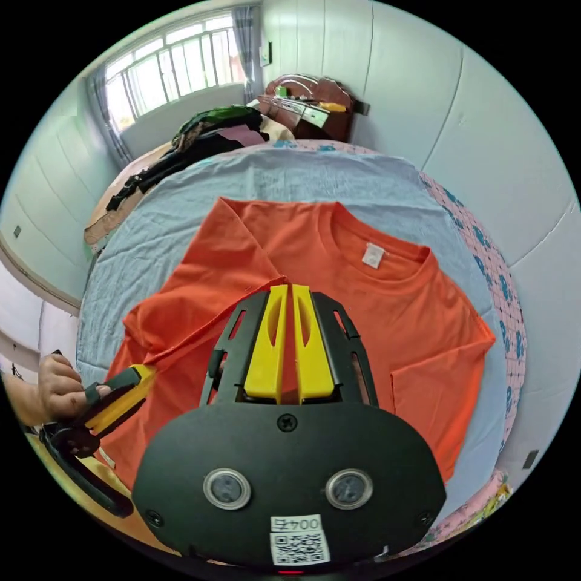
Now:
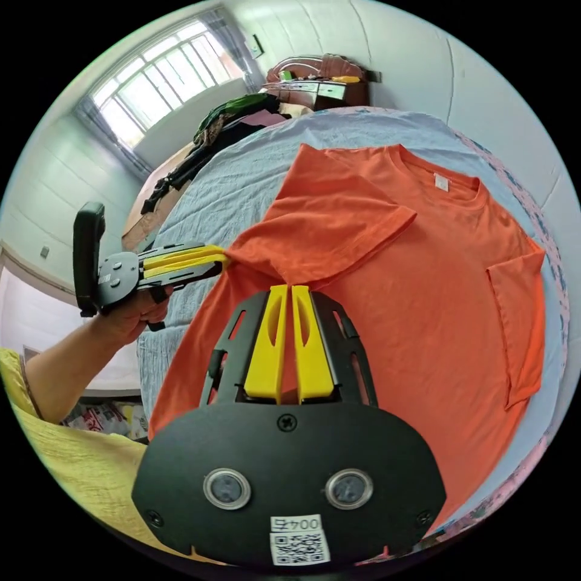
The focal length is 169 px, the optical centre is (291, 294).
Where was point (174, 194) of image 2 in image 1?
[138, 197]
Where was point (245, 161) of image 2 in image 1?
[180, 198]
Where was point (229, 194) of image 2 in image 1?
[152, 240]
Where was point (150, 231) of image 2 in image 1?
[110, 231]
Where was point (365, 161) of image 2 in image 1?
[287, 222]
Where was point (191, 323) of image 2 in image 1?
[108, 371]
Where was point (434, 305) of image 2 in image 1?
hidden
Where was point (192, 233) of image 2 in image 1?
[117, 277]
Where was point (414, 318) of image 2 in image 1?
hidden
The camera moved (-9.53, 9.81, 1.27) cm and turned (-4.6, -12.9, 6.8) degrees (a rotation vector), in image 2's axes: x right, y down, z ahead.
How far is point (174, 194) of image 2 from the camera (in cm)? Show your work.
In image 1: (138, 197)
Lens distortion: too large to triangulate
Depth by eye ≈ 91.4 cm
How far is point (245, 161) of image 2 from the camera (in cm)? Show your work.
In image 1: (180, 198)
Lens distortion: too large to triangulate
Depth by eye ≈ 31.6 cm
